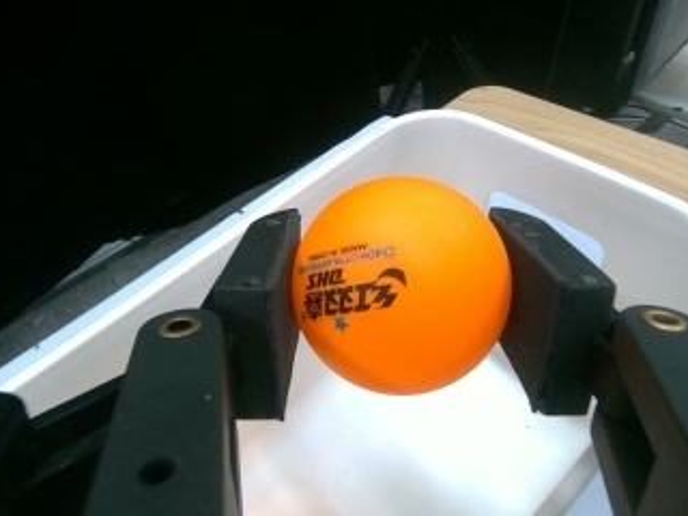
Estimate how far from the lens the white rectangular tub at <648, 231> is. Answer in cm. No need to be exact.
11 cm.
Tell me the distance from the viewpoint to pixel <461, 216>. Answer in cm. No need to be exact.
8 cm.
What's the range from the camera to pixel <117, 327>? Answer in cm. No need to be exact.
12 cm.
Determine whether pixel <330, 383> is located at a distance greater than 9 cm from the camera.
Yes.
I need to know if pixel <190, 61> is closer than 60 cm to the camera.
No.
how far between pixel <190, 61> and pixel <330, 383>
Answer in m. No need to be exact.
0.94 m.
